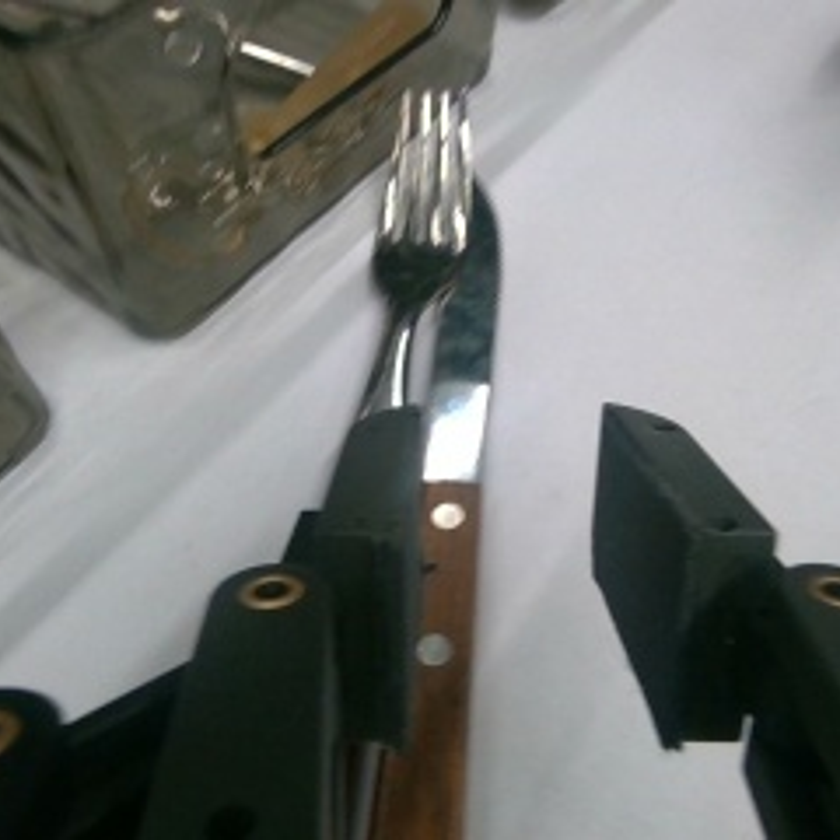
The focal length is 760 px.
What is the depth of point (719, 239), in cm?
21.8
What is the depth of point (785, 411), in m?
0.186
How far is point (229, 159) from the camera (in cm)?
16.6
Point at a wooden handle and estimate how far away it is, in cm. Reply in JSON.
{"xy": [421, 778], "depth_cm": 12.5}
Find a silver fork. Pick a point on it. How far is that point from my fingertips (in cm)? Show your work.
Where the fingertips would meet: at (505, 470), depth ≈ 11.4 cm
Silver fork: at (428, 190), depth ≈ 21.3 cm
Forward = object depth - fingertip depth = 21.3 - 11.4 = 9.9 cm
Right of the fingertips ≈ -1.3 cm
Down from the fingertips ≈ -7.2 cm
Distance = sqrt(forward^2 + right^2 + down^2) = sqrt(9.9^2 + (-1.3)^2 + (-7.2)^2) = 12.3 cm
